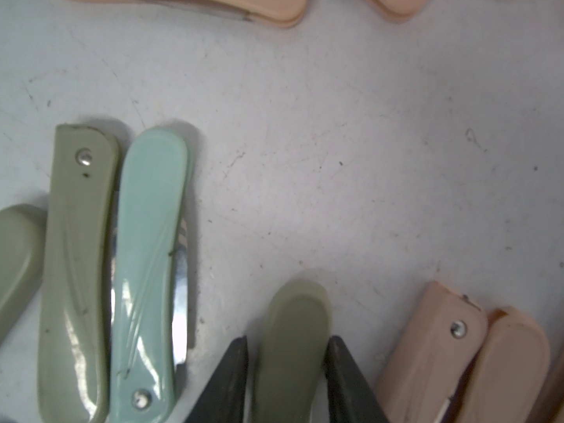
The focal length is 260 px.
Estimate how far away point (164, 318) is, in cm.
8.8
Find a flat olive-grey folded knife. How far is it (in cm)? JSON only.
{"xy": [294, 352], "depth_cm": 8.5}
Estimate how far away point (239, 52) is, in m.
0.098
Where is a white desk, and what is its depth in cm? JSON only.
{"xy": [368, 170], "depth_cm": 9.7}
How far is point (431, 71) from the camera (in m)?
0.098
